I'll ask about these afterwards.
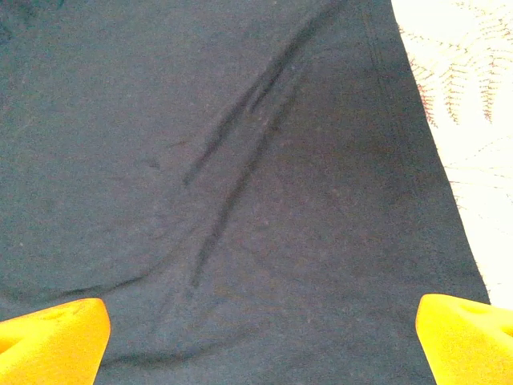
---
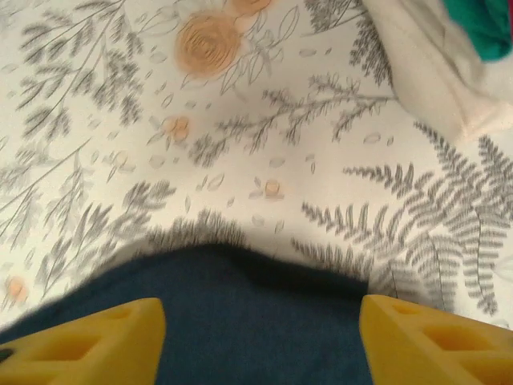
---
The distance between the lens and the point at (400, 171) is 16 cm.
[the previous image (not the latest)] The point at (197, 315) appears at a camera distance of 25 cm.
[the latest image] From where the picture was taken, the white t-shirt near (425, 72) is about 15 cm away.
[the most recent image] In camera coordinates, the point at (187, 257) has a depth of 18 cm.
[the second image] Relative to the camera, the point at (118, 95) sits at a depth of 19 cm.
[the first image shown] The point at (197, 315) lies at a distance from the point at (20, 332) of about 19 cm.
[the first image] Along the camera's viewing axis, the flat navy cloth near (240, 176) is 26 cm out.
